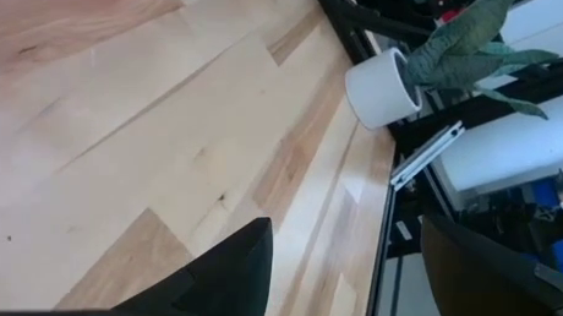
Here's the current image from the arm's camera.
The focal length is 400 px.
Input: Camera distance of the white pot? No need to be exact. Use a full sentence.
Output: By my estimate, the white pot is 533 mm from the camera.
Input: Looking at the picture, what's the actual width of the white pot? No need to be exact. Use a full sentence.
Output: The white pot has a width of 74 mm.
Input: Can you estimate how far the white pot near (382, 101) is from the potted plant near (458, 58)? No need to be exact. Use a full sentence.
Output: Measured point to point, the potted plant near (458, 58) and the white pot near (382, 101) are 108 mm apart.
